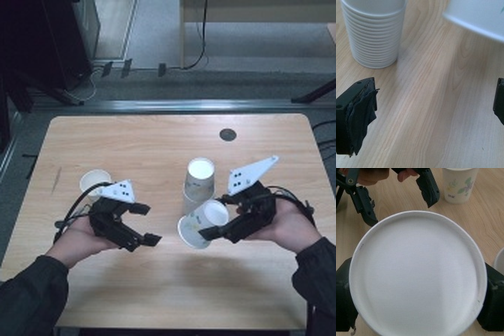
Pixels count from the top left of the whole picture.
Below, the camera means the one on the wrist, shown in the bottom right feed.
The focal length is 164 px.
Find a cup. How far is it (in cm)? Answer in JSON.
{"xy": [459, 185], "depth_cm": 30.5}
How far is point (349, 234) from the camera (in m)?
0.363
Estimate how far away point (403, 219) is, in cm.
7.5
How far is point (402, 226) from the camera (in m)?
0.075
